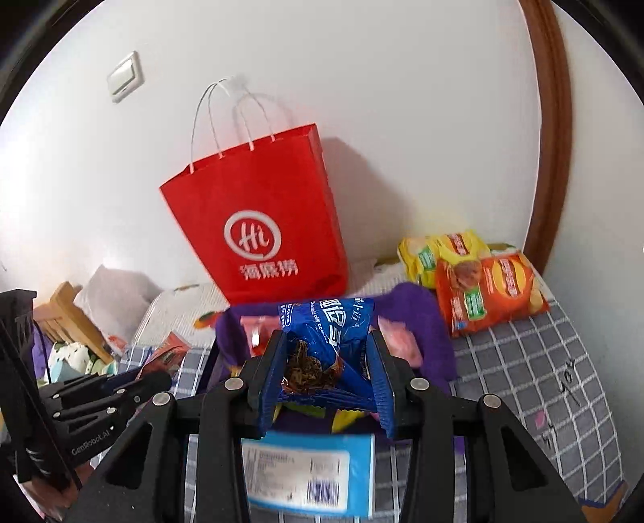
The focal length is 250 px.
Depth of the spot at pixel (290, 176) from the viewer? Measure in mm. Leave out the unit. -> 279
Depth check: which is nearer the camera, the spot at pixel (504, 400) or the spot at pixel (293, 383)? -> spot at pixel (293, 383)
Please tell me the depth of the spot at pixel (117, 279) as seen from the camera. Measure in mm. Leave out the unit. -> 481
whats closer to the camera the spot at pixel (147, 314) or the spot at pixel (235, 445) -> spot at pixel (235, 445)
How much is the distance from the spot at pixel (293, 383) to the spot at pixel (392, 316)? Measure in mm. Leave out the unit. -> 266
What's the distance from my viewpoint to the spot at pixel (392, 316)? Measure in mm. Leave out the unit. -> 351
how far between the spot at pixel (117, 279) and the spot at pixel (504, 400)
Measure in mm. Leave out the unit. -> 831
